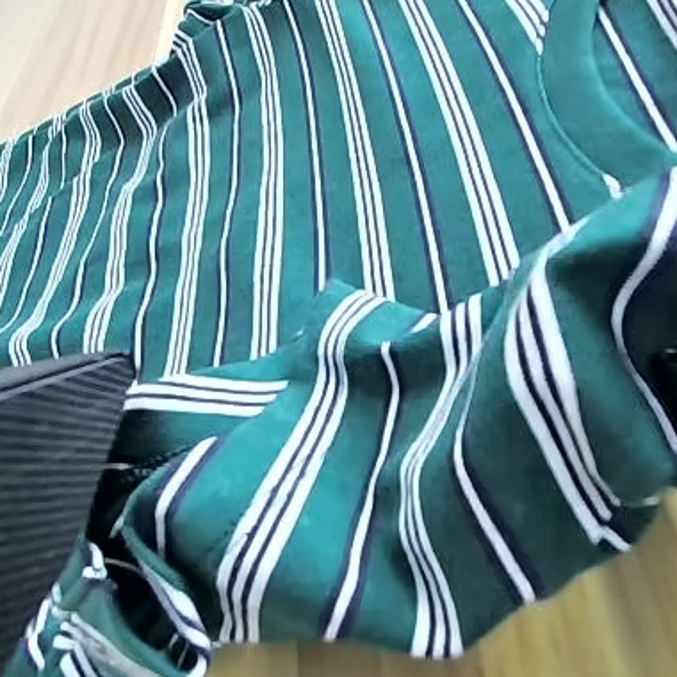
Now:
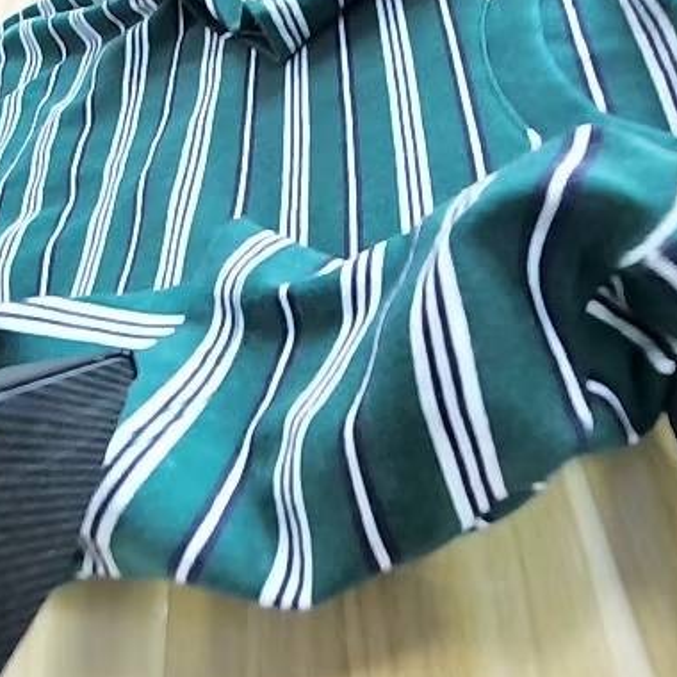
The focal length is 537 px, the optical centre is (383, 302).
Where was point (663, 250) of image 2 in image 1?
moved
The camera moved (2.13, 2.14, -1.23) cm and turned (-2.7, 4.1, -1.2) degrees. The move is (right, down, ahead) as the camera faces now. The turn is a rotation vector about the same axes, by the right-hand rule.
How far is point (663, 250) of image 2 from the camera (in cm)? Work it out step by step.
Same point in image 1: it moved, so can't triangulate
Estimated depth ~ 7.4 cm
